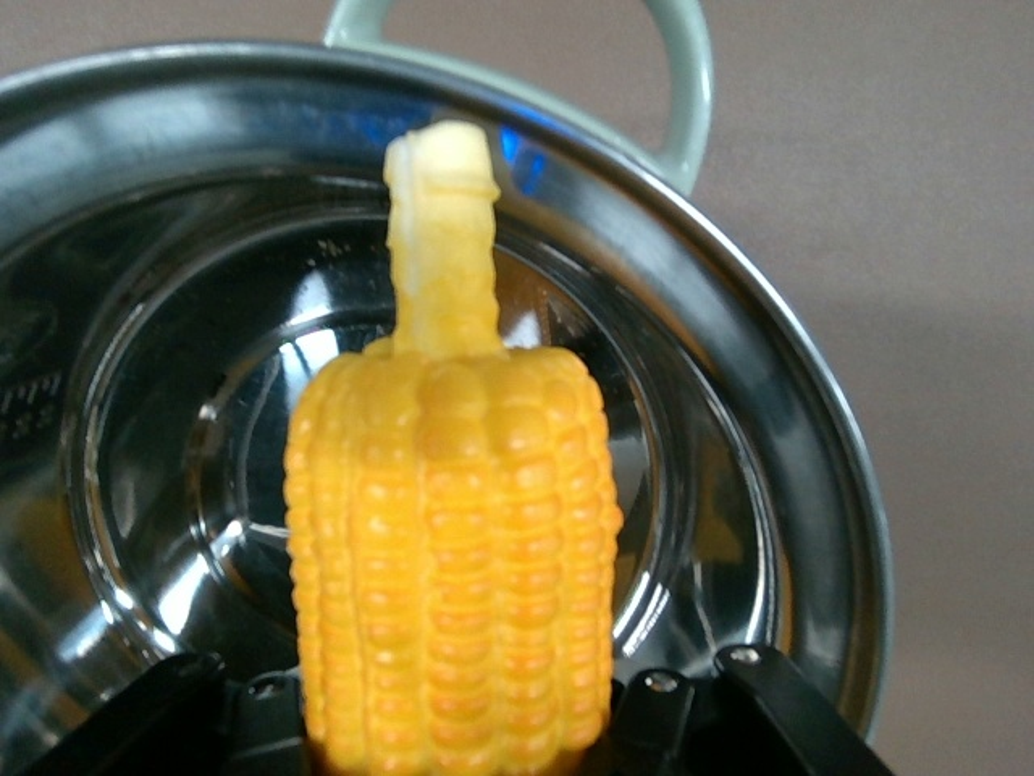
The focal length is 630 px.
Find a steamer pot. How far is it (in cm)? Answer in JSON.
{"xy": [196, 202], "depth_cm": 13.6}
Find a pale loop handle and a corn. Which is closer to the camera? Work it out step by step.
Pale loop handle: pixel (357, 33), depth ≈ 11.5 cm
Corn: pixel (454, 518), depth ≈ 8.0 cm
Depths: 8.0 < 11.5
Closer: corn
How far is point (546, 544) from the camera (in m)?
0.084
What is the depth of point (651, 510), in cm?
24.3
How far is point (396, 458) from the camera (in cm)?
8.0
